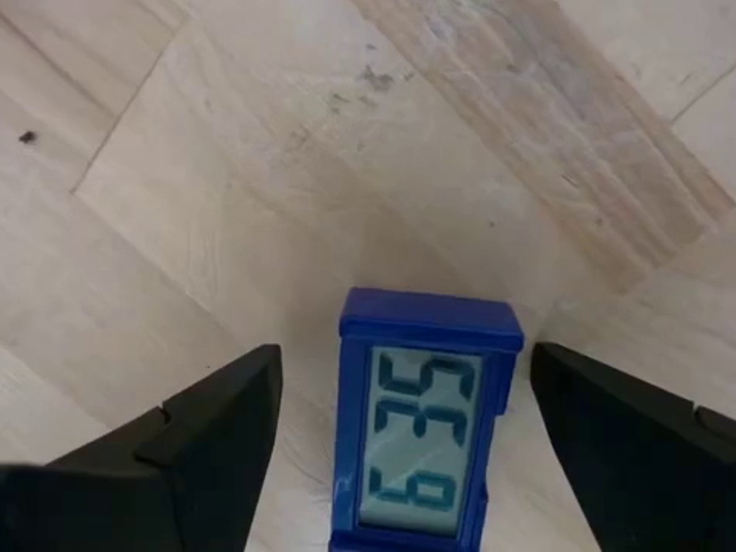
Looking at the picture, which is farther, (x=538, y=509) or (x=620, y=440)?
(x=538, y=509)

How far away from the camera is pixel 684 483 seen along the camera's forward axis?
64 mm

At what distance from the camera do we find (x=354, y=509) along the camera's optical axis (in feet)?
0.341

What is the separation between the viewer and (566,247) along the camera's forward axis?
94mm

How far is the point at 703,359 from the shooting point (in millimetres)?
99

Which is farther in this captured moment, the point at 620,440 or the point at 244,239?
the point at 244,239

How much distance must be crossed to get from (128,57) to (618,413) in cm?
10.4

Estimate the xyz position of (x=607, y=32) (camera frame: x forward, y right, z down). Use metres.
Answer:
(0.081, 0.039, -0.040)

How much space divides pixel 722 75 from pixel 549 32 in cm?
2.9

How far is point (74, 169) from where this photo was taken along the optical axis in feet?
0.322

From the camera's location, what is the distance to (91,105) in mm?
93

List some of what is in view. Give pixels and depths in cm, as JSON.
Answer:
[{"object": "small blue digital clock", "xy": [427, 414], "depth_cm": 9.4}]

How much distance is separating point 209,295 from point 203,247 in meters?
0.011

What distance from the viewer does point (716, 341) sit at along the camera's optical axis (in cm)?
9.8

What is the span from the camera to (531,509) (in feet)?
0.387

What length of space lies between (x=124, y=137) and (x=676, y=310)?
11.3cm

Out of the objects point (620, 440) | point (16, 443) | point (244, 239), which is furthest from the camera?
point (16, 443)

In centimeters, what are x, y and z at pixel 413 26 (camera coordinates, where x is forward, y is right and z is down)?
(8.4, 0.8, -4.2)
